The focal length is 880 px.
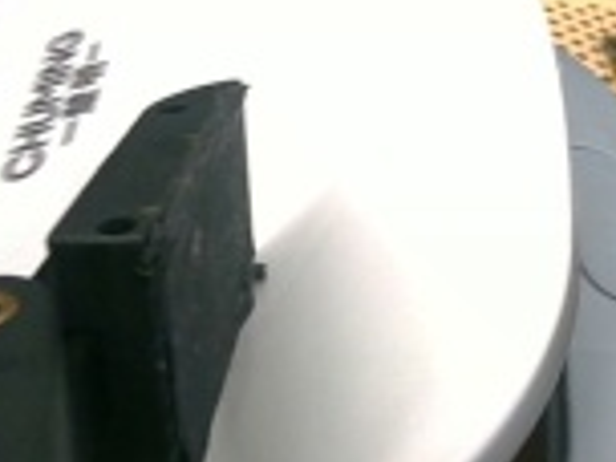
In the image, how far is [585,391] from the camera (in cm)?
13.6

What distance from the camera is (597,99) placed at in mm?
195

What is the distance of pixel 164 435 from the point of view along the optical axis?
0.269ft

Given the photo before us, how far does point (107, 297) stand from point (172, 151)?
0.019 meters

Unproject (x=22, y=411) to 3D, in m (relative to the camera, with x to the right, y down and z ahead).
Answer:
(-0.020, 0.013, 0.065)

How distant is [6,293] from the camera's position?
77 millimetres

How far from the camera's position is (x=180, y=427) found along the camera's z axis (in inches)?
3.26

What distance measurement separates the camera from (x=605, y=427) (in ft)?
0.438

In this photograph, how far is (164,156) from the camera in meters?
0.090

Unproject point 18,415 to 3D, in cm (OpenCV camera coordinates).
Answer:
(-2.0, 1.3, 6.5)

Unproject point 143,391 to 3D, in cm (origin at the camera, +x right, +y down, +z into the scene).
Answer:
(-1.4, 1.4, 8.0)

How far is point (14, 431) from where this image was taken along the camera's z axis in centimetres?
6.3

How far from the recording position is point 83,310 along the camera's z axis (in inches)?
3.08
